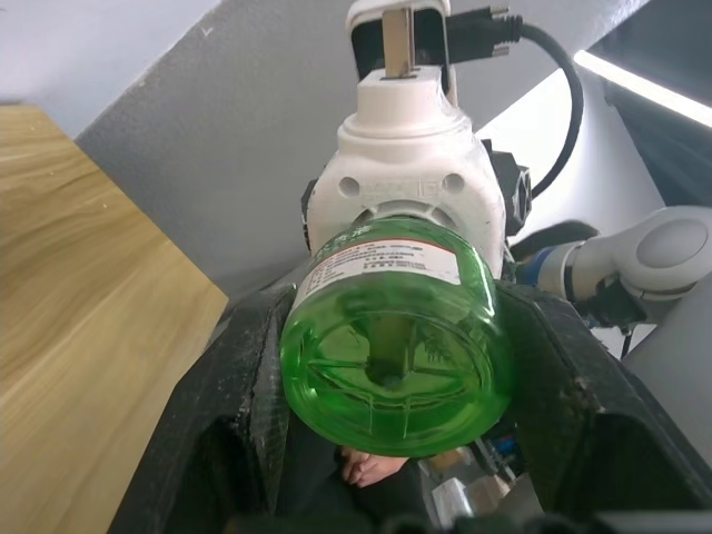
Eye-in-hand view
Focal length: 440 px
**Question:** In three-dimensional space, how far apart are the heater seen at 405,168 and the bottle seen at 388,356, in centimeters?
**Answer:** 5.2 centimeters

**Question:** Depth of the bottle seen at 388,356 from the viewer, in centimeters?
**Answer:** 7.9 centimeters

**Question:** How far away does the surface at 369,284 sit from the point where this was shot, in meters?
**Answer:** 0.074 meters

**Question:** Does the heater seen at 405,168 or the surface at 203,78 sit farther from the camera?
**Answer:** the surface at 203,78

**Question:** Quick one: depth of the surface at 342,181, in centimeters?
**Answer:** 11.6 centimeters

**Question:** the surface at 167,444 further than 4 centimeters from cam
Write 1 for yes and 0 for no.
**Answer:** 1

